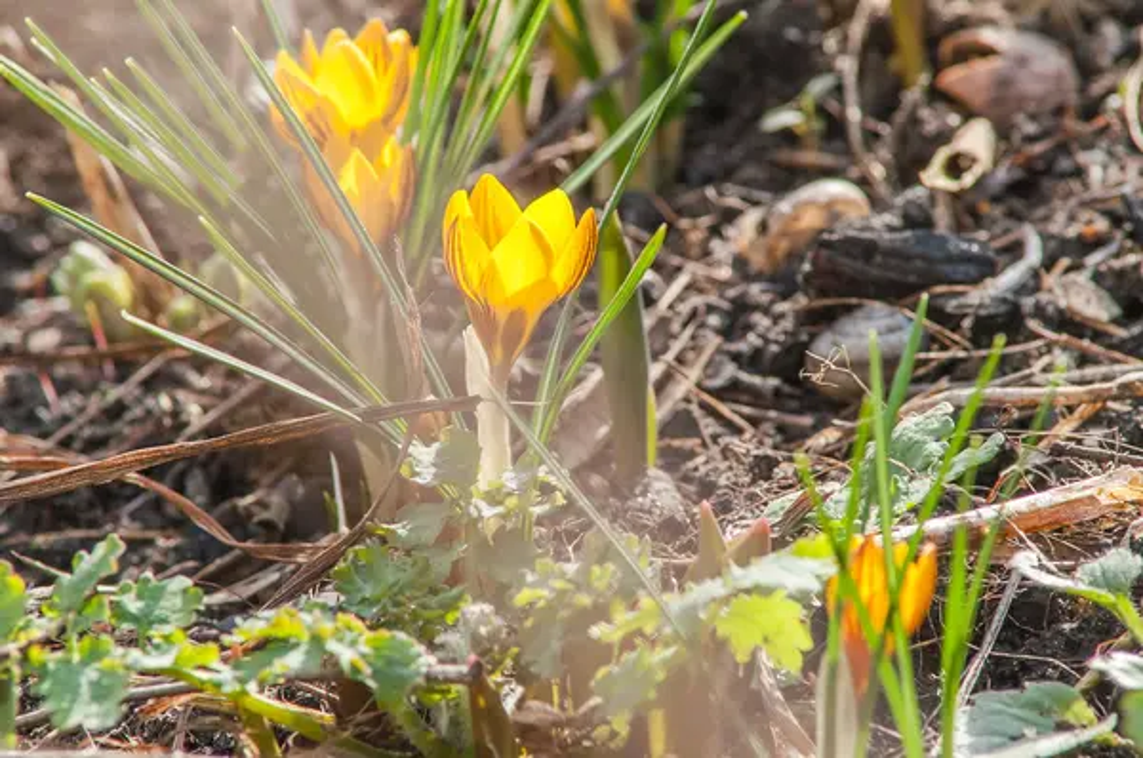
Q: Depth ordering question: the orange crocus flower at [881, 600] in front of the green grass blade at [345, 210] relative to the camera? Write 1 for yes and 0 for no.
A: 1
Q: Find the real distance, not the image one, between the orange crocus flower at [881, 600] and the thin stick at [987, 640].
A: 2.2 inches
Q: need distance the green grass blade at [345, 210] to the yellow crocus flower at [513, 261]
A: 1.8 inches
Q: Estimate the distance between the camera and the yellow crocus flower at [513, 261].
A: 14.5 inches
